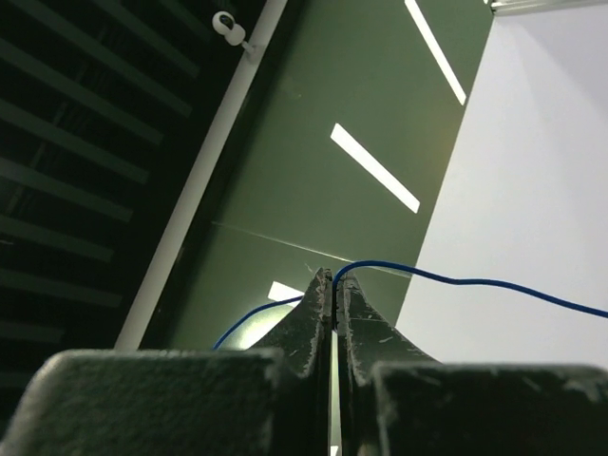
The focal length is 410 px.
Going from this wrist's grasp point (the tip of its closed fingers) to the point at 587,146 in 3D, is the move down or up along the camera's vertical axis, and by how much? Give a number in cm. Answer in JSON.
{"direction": "up", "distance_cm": 16.8}

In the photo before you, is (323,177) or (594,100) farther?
(323,177)

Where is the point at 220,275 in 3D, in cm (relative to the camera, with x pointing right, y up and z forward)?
(-27.3, -15.6, 139.3)

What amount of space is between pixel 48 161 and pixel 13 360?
0.626 metres

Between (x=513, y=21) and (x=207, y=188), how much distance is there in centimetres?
107.4

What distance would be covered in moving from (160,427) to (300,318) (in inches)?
2.64

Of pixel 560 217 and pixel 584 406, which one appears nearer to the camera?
pixel 584 406

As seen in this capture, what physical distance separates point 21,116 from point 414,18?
1202 millimetres

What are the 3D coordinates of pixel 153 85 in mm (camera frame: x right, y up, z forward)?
(-527, 501, 1487)

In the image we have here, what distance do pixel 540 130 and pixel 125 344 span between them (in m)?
1.431

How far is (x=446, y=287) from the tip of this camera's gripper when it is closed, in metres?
0.699

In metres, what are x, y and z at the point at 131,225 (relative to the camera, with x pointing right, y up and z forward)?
(-0.607, 0.008, 1.504)

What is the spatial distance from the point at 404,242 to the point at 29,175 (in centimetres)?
112.9

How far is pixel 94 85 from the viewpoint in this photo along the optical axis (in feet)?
4.498

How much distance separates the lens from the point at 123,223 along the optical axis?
58.51 inches

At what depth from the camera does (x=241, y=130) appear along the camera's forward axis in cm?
154.7

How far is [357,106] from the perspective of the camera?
1252 mm

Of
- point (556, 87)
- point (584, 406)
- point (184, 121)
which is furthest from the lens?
point (184, 121)

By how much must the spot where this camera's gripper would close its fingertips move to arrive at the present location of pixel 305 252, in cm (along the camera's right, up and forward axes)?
(-0.6, -5.1, 104.3)

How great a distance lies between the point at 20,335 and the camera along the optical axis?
133.5 cm

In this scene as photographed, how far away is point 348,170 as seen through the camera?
1.188 meters

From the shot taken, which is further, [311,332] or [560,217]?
[560,217]

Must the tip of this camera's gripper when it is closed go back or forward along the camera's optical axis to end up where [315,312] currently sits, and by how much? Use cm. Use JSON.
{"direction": "back", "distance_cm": 4.7}

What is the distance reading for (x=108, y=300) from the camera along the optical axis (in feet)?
4.866

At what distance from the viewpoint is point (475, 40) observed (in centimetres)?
105.2

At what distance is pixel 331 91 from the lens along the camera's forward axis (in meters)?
1.352

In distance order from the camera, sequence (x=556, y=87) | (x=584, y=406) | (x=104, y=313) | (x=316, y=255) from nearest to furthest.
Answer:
(x=584, y=406), (x=556, y=87), (x=316, y=255), (x=104, y=313)
